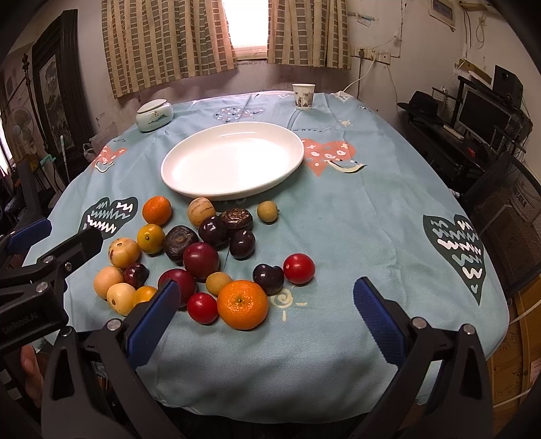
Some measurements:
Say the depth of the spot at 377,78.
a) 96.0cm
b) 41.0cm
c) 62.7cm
a
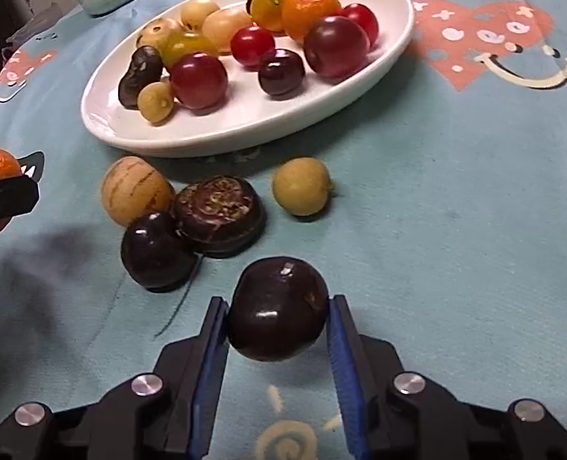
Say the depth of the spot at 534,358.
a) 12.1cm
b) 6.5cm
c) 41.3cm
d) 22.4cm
a
